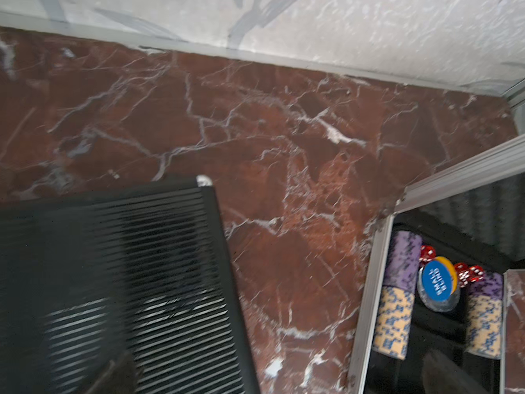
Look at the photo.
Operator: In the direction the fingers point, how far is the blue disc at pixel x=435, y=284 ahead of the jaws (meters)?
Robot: 0.207 meters.
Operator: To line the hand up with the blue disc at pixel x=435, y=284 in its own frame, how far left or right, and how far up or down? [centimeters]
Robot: 18.7 centimeters to the right; 13.9 centimeters down.
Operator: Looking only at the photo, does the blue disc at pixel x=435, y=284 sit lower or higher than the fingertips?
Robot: Higher.
